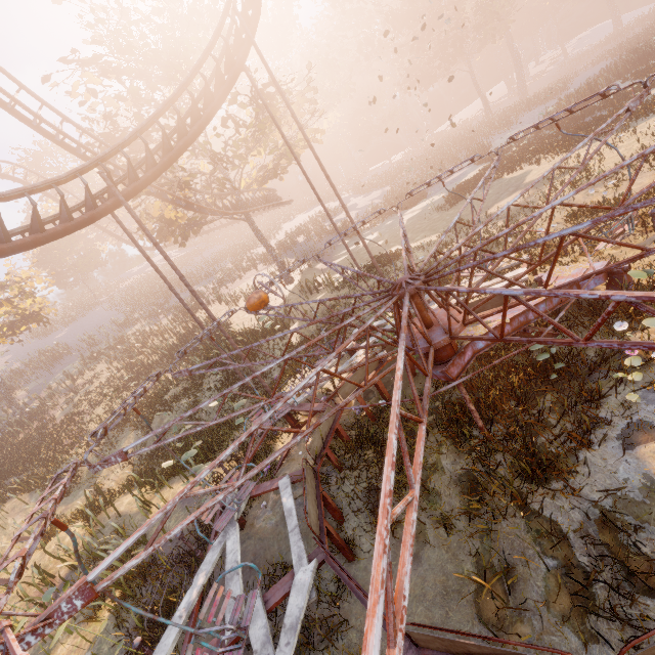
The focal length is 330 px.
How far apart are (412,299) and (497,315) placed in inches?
93.8

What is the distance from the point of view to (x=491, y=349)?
7.95 meters

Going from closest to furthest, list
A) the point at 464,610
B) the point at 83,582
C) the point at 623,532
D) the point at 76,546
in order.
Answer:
the point at 83,582, the point at 76,546, the point at 623,532, the point at 464,610

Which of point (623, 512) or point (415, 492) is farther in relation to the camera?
point (623, 512)

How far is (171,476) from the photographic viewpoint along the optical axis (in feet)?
39.8

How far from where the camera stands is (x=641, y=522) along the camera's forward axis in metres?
4.14

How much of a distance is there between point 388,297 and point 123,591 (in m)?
9.11

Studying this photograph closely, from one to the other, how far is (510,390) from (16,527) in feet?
70.4

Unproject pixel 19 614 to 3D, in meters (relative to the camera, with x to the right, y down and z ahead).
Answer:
(-2.02, 1.88, 2.15)

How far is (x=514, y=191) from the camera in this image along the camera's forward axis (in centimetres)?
1694

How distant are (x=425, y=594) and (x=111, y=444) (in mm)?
17430

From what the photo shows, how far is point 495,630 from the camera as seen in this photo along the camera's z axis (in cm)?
412

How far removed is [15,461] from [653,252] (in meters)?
29.4

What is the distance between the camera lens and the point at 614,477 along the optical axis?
4.41 metres

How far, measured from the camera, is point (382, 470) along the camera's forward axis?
702 centimetres

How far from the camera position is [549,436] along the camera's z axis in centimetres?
537

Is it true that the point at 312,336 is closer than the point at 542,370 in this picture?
No

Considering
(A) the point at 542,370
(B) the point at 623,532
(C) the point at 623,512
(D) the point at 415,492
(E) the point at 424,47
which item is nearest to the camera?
(D) the point at 415,492

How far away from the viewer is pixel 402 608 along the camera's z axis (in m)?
1.31

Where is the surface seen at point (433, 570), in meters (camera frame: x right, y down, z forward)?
(1.67, 3.82, 5.15)

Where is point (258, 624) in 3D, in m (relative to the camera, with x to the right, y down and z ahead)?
(-0.96, 4.15, 4.57)

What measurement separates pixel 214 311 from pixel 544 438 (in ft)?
92.1

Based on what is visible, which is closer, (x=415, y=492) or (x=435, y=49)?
(x=415, y=492)
